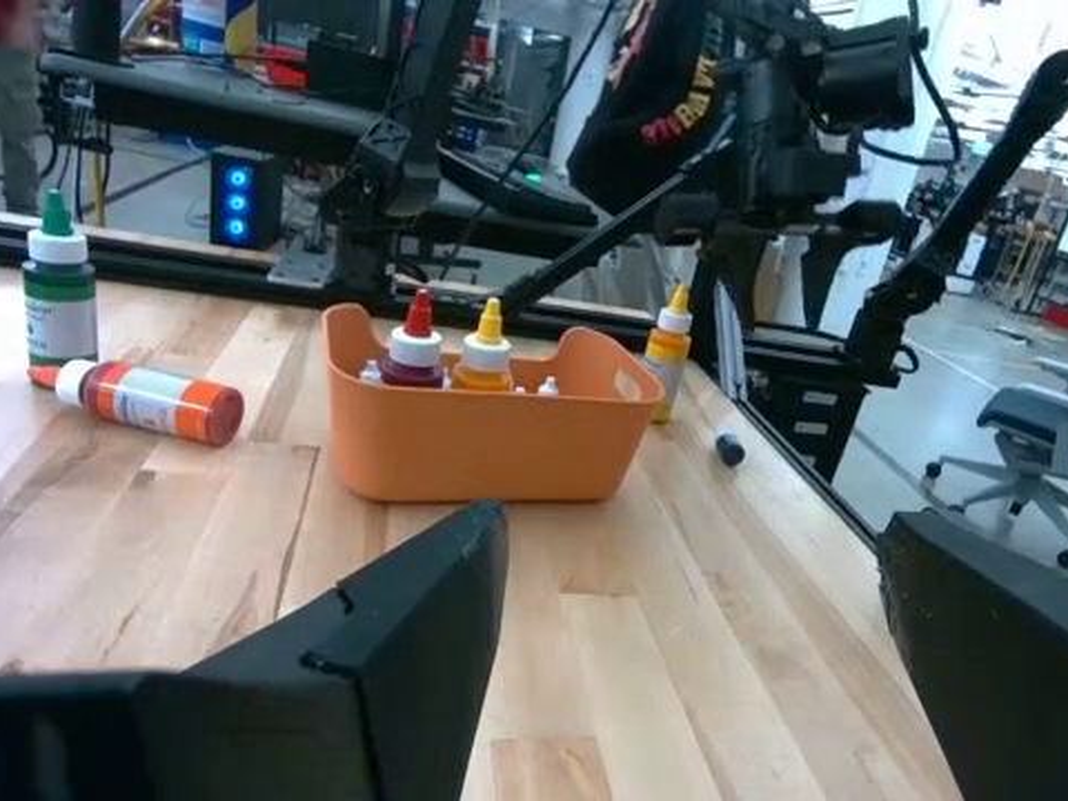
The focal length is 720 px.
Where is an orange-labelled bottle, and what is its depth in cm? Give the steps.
Pixel: (147, 399)
Edges: (30, 370), (242, 421)
Size in pixels = √((242 − 30)² + (421 − 370)²) = 218 px
Actual size ≈ 14.0 cm
Distance from the camera = focal length × actual size / size in pixels = 720 × 14.0 / 218 = 46.2 cm
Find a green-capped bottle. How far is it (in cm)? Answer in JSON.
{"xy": [58, 274], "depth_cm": 44.3}
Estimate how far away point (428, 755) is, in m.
0.074
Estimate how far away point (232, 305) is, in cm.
63.8
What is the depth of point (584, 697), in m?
0.332
